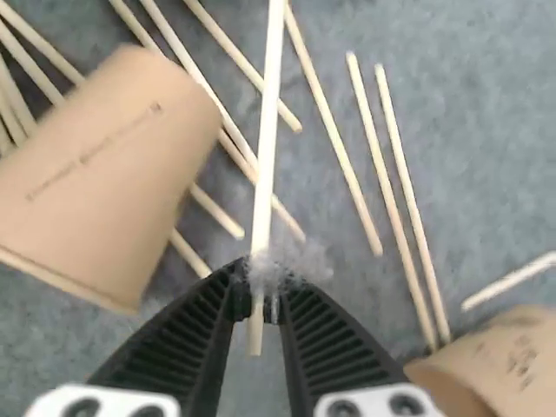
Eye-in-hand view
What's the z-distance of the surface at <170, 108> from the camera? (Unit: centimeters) About 14.4 centimeters.
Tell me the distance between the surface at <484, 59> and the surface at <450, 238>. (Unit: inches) Estimated: 5.2 inches.
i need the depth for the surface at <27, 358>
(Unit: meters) Roughly 0.171 meters from the viewpoint.
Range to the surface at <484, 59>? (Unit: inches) 11.0 inches.
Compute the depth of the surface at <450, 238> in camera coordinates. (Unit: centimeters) Estimated at 25.3 centimeters.
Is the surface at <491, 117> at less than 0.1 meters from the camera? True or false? False
